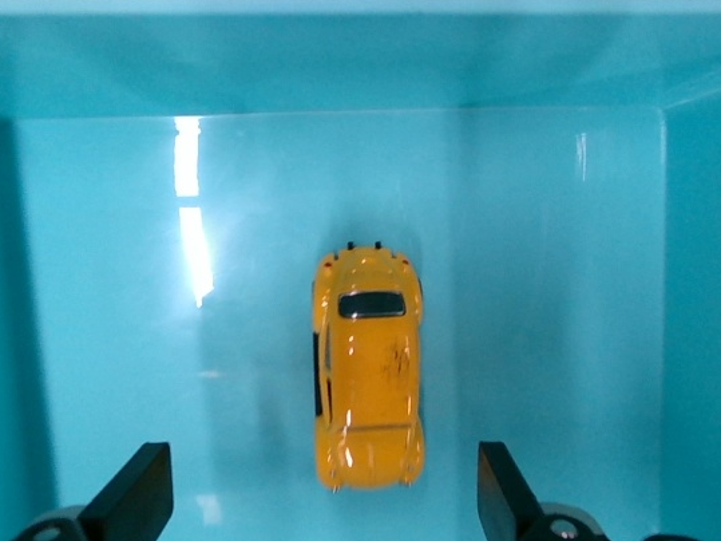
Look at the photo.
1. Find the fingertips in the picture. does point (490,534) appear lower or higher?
In the picture, point (490,534) appears lower than the fingertips.
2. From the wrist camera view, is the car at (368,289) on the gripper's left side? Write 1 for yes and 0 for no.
0
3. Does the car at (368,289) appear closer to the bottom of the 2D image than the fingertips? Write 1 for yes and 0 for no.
0.
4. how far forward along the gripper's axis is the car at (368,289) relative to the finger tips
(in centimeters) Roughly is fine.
Looks like 4 cm.
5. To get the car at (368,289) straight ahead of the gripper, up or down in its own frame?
Shift up.
